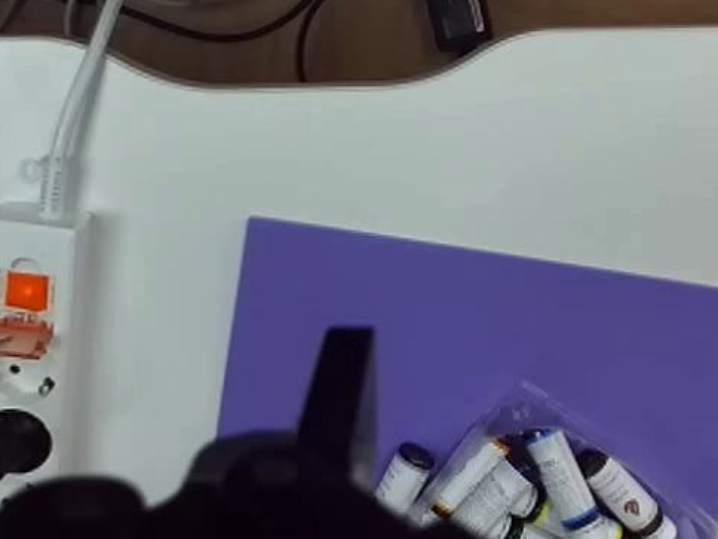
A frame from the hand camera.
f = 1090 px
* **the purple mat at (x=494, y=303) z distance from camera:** 64.9 cm.
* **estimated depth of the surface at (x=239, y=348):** 65.4 cm.
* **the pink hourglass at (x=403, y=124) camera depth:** No pink hourglass in this image.
